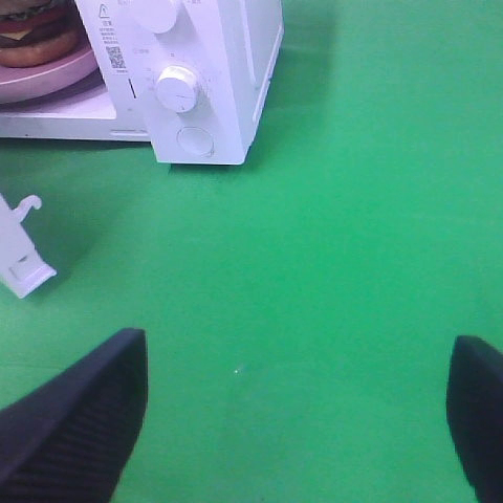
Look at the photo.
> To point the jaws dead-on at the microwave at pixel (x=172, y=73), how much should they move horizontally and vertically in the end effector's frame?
Shift 102 mm to the left and 39 mm up.
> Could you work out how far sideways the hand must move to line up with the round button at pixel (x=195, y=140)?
About 95 mm to the left, I think.
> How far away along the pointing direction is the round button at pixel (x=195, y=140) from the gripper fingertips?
The round button at pixel (x=195, y=140) is 407 mm ahead.
